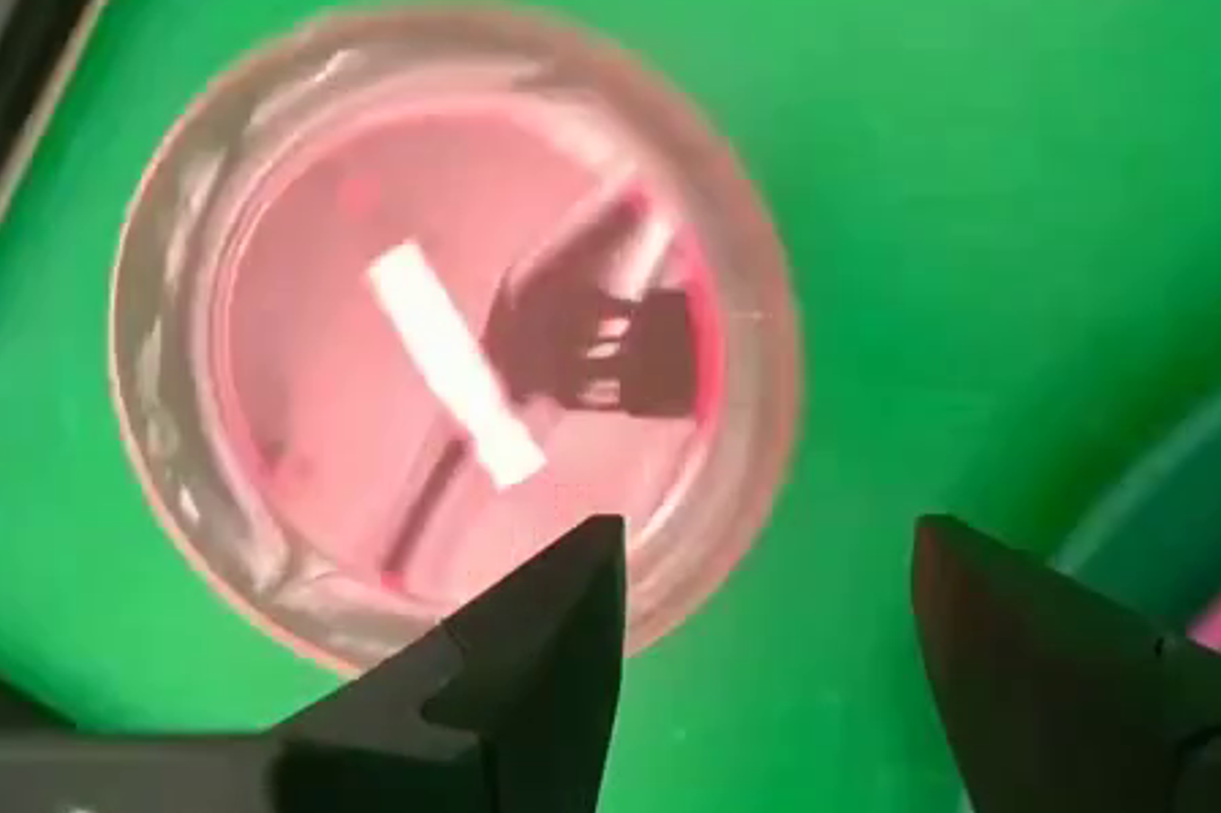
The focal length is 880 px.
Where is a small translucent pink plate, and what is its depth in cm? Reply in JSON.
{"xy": [455, 352], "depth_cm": 20.4}
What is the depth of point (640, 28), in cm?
18.8
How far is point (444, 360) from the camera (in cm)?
20.5
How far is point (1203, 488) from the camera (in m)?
0.172
